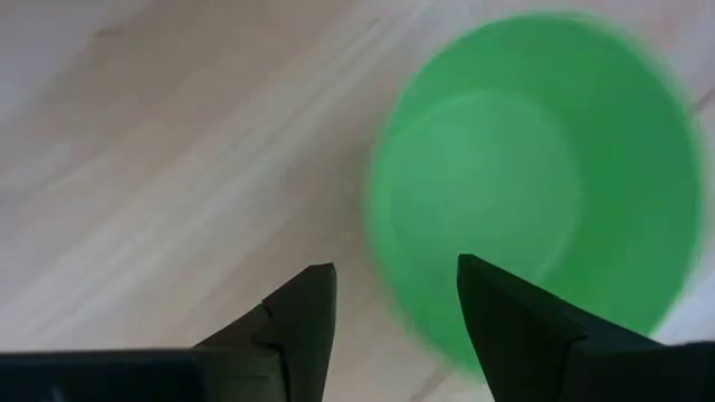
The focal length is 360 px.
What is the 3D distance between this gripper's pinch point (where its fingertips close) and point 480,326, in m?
0.030

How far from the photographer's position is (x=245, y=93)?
0.141 meters

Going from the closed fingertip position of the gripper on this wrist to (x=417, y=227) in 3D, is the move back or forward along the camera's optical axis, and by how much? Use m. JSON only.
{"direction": "forward", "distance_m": 0.037}

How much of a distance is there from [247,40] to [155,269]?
0.095 m

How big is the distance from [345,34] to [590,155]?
0.114m

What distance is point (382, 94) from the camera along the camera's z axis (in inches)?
5.96

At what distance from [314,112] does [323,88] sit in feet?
0.034

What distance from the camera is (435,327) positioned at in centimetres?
13.7

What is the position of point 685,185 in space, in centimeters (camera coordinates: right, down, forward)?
(12.2, -0.7, 13.5)

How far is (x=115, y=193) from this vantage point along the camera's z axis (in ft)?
0.435

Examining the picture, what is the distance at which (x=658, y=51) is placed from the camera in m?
0.178

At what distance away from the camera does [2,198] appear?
12.6cm

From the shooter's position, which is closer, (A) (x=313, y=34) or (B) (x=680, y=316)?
(A) (x=313, y=34)

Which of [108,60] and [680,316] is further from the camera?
[680,316]

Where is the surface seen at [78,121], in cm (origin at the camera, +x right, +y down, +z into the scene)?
(-10.3, -3.1, 13.0)

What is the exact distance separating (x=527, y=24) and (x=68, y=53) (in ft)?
0.543

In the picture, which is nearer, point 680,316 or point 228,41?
point 228,41

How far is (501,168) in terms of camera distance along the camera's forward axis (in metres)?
0.151

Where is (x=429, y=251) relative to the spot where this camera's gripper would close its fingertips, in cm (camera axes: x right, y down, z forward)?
(1.8, 0.0, 3.8)

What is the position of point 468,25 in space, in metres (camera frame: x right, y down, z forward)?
(0.048, -0.080, 0.159)

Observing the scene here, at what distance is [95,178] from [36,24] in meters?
0.057

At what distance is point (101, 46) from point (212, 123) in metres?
0.047

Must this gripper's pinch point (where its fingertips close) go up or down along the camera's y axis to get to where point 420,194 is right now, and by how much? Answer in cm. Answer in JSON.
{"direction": "up", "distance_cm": 2.3}

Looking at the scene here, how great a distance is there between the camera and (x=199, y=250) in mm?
138

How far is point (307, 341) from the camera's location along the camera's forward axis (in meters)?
0.073
